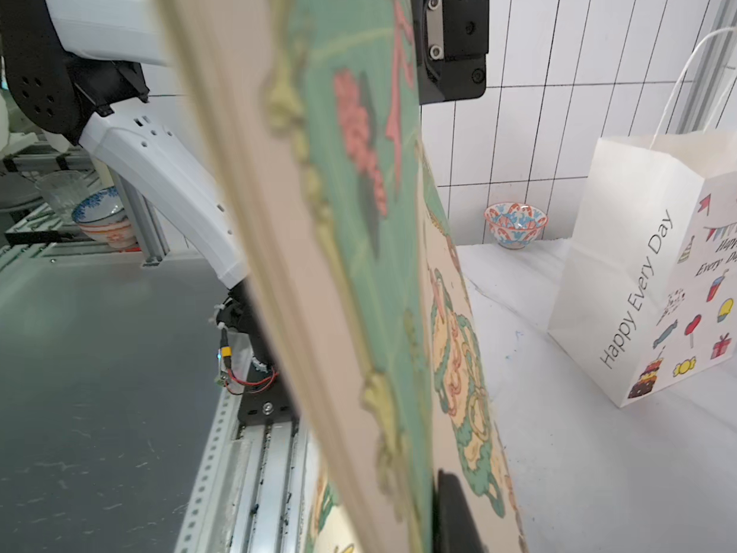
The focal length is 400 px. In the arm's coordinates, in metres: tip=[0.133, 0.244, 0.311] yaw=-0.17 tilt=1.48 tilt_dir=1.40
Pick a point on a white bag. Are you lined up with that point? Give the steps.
White bag: at (672, 263)
Where the gripper would land if it went straight down: (428, 499)
Error right in the picture ≈ 0.242 m
Error up in the picture ≈ 0.282 m
Picture right, in the arm's axes = (cos(yaw), sin(yaw)) = (cos(-0.17), sin(-0.17)) = (0.986, -0.169)
Picture up, in the arm's axes = (-sin(yaw), cos(yaw)) = (0.169, 0.986)
Move = error right × picture right + error up × picture up = 0.242 × (0.986, -0.169) + 0.282 × (0.169, 0.986) = (0.286, 0.237) m
New position = tip + move = (0.133, 0.244) + (0.286, 0.237) = (0.419, 0.481) m
Length of the move = √(0.286² + 0.237²) = 0.371 m
Lined up (within 0.02 m)? 0.371 ≥ 0.02, so no
